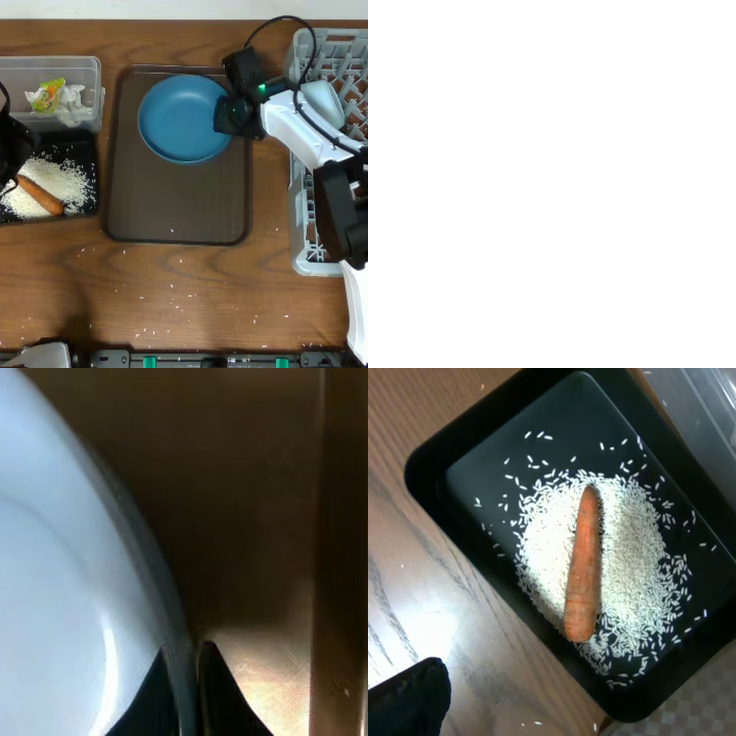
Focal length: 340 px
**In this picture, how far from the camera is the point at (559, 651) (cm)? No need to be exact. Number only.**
30

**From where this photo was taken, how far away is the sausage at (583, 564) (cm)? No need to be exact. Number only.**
28

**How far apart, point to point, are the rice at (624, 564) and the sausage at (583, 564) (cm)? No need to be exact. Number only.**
4

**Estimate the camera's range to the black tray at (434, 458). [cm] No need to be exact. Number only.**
28

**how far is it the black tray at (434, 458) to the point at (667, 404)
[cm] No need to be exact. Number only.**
20

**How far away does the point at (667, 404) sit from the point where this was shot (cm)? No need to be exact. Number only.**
29

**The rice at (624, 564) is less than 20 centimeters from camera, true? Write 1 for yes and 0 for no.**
0

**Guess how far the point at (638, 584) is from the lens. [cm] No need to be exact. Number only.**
30

